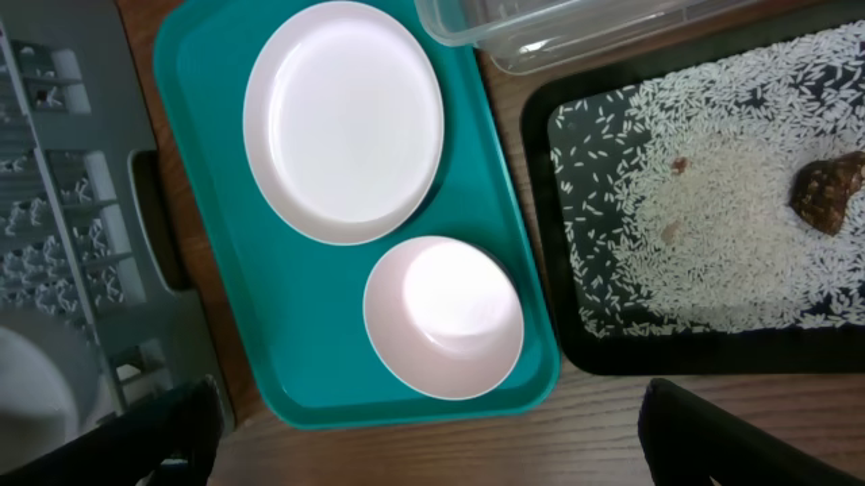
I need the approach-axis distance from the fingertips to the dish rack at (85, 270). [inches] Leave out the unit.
10.5

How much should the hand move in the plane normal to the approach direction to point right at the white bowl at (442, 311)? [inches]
right 0.4 / down 5.1

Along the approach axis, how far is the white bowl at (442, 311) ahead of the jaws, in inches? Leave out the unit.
9.0

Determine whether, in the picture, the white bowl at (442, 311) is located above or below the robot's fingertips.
above

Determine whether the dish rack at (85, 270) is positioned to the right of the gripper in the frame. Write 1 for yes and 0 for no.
0

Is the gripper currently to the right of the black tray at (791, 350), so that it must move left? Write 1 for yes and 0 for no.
0

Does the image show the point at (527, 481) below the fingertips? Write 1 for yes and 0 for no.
1

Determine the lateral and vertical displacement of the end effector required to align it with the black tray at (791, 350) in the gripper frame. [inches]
right 8.5 / down 3.8

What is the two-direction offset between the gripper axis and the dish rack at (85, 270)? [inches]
left 12.1 / down 4.5

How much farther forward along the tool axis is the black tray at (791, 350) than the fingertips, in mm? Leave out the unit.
140

